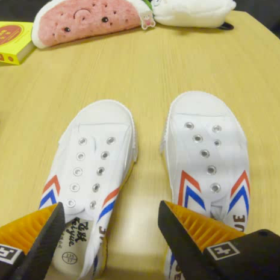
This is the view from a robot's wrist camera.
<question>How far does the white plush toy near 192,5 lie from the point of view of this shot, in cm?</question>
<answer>29.0</answer>
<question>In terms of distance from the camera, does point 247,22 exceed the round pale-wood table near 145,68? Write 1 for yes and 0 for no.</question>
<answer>1</answer>
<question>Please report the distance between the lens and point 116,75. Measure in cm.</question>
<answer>31.0</answer>
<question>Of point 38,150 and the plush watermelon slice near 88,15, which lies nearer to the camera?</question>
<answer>point 38,150</answer>
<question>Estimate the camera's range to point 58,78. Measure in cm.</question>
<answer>32.6</answer>
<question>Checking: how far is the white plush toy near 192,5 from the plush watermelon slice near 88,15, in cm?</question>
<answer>22.6</answer>
